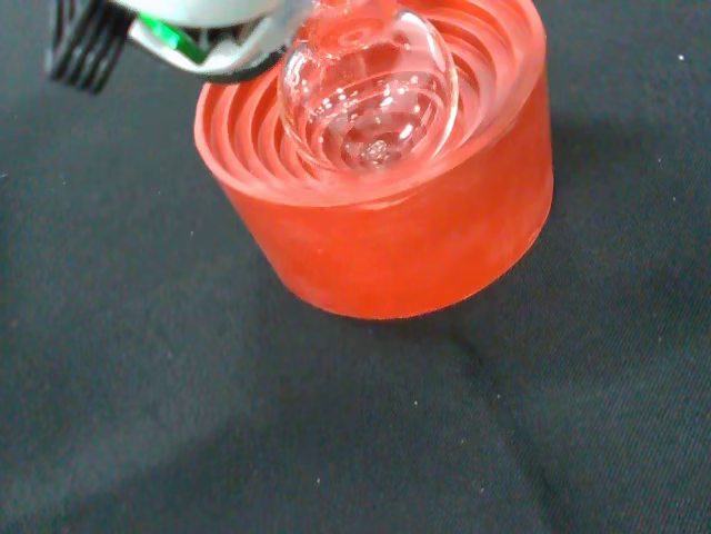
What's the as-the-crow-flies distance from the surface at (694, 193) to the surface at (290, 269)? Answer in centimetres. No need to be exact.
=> It comes to 11 centimeters.
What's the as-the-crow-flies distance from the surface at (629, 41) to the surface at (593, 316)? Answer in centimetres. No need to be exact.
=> It comes to 11 centimeters.
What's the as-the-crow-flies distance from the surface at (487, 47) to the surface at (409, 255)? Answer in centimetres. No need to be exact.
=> It comes to 6 centimeters.
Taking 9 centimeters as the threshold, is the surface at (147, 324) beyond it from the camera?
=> Yes.
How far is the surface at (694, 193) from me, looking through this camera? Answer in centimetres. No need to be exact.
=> Somewhere near 19 centimeters.
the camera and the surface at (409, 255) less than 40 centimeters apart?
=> Yes.
